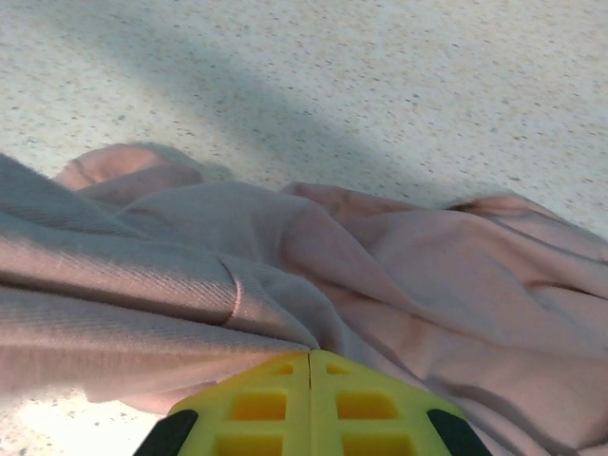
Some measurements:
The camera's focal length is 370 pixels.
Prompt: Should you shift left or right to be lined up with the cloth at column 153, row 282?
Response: Left

